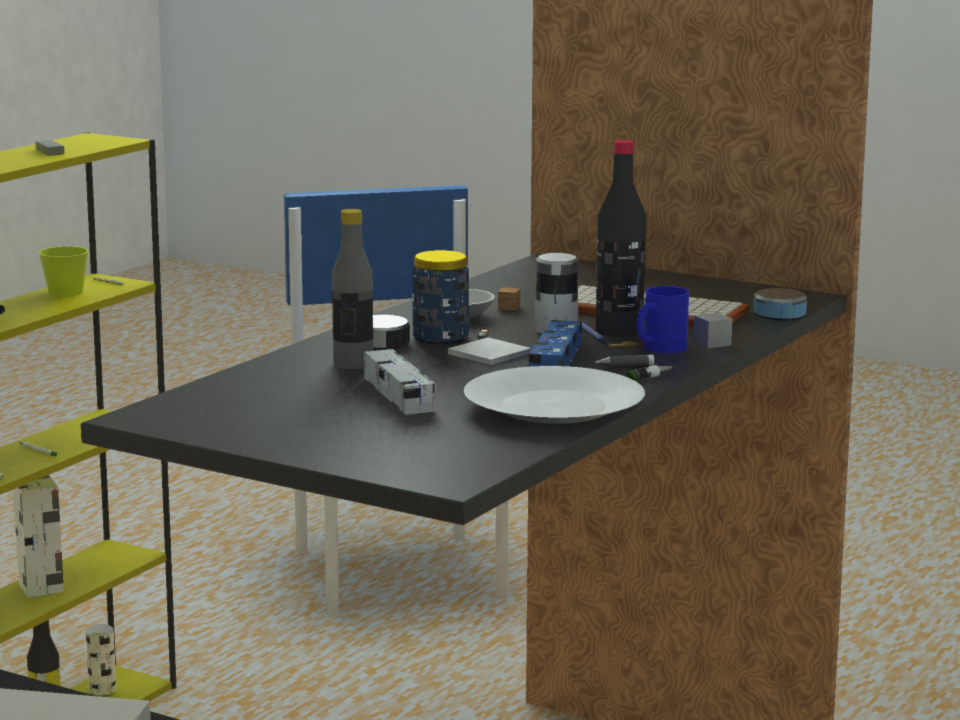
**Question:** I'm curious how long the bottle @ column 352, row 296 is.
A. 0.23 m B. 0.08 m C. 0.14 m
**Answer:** A

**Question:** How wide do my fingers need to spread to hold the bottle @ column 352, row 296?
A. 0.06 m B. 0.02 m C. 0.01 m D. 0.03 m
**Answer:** A

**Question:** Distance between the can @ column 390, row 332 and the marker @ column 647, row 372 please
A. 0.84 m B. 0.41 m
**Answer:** B

